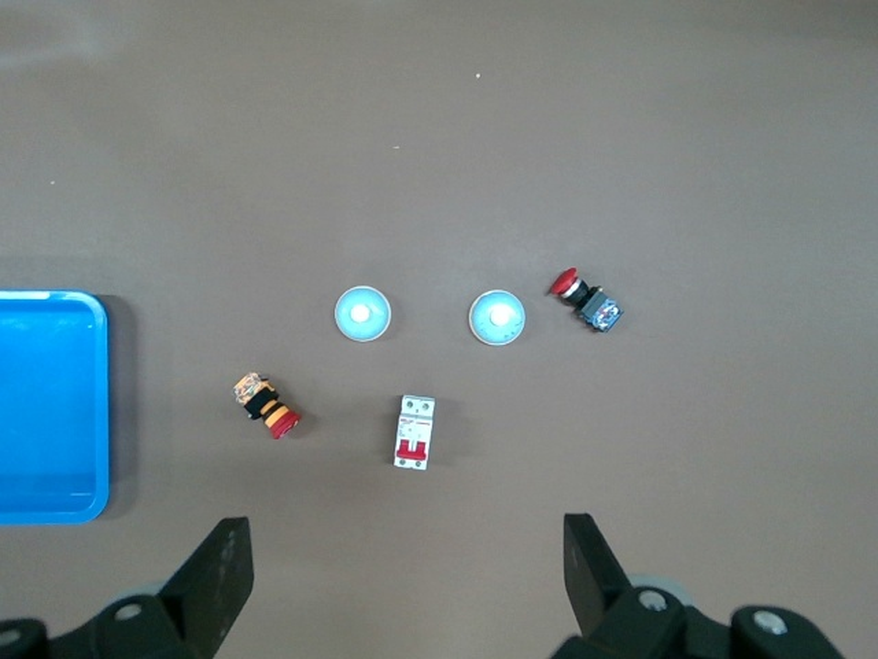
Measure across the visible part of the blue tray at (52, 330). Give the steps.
Physical size ≈ 25.7 cm
Opposite edges: (54, 291), (54, 522)
Apparent size = 522 − 291 = 231 px
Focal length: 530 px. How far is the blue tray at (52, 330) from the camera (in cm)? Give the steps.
Distance = focal length × physical size ÷ apparent size = 530 × 25.7 ÷ 231 = 59.0 cm
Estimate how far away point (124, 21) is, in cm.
61.4
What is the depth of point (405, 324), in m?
0.623
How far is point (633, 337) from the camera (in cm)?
62.5
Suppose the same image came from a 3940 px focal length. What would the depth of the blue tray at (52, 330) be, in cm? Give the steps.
Distance = focal length × physical size ÷ apparent size = 3940 × 25.7 ÷ 231 = 438.3 cm
